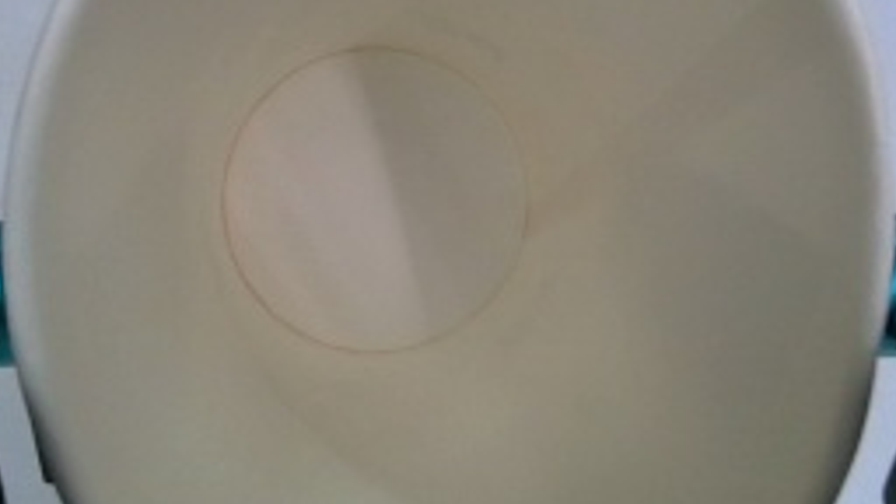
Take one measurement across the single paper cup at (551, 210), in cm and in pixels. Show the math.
True size ≈ 8.0 cm
Edge pixels: (8, 210), (890, 210)
Apparent size = 890 - 8 = 882 px
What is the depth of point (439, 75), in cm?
11.0
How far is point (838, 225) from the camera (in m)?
0.07
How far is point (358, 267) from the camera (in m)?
0.11
